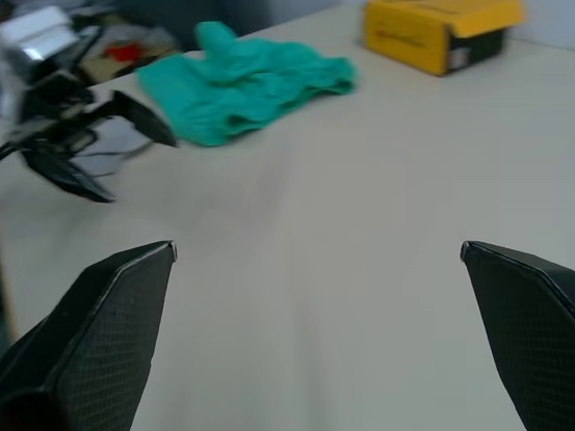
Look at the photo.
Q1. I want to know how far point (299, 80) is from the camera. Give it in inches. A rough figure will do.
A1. It's 22 inches away.

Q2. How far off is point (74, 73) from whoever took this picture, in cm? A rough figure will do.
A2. 31 centimeters or so.

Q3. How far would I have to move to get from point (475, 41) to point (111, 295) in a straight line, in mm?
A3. ~651 millimeters

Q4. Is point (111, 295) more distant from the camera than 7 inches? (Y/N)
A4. N

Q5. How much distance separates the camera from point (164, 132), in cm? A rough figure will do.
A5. 34 centimeters from the camera.

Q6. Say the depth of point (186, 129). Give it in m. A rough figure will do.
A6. About 0.52 meters.

